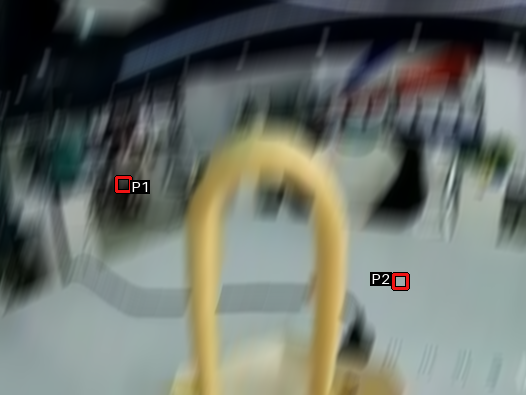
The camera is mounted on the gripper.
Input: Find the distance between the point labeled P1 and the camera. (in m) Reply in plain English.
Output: 4.04m, roughly.
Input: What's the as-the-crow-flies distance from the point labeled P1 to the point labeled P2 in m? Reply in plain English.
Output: Straight line: 4.17m.
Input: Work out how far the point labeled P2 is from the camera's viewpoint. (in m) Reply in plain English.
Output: 0.47m from the camera.
